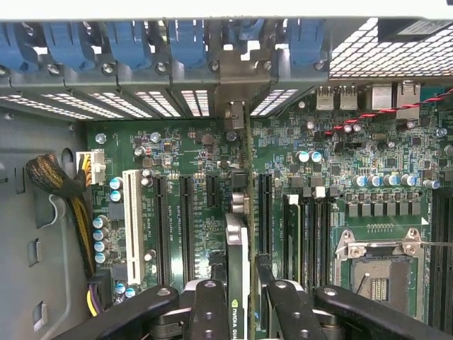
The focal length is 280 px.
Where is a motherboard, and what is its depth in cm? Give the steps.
Position in the image: (338, 203)
Edge pixels: (91, 191), (433, 212)
Span in pixels = sqrt((433 - 91)^2 + (212 - 191)^2) = 343 px
Real span ≈ 27.7 cm
Distance = focal length * real span / span in pixels = 280 * 27.7 / 343 = 22.6 cm
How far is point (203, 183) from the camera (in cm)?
21.9
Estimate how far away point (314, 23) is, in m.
0.091
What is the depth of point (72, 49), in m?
0.092
